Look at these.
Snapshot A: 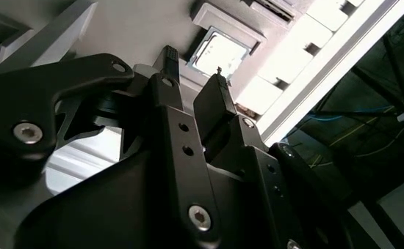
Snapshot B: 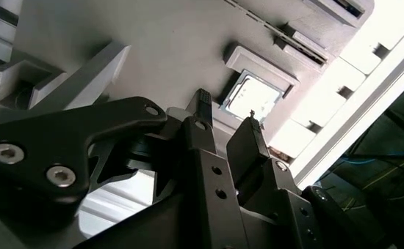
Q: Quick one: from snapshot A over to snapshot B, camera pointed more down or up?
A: Up.
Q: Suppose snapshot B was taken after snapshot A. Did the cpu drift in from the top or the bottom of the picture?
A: The top.
